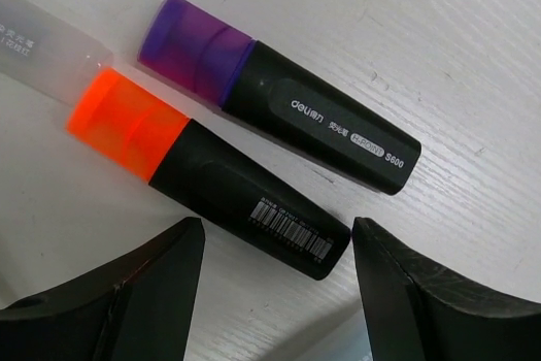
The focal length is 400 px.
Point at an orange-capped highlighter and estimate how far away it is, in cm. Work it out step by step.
Position in the image: (126, 123)
Endpoints: (84, 95), (337, 260)
Size in the image = sqrt((337 - 84)^2 + (260 - 95)^2) = 302 px
Real size ≈ 10.3 cm
Distance = focal length * real size / size in the image = 400 * 10.3 / 302 = 13.6 cm
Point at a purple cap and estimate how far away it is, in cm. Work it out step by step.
Position in the image: (199, 52)
Endpoints: (151, 25), (238, 73)
Size in the image = sqrt((238 - 151)^2 + (73 - 25)^2) = 99 px
Real size ≈ 3.1 cm
Distance = focal length * real size / size in the image = 400 * 3.1 / 99 = 12.5 cm
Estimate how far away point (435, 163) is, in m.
0.164
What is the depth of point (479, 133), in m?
0.166
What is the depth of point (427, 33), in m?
0.158
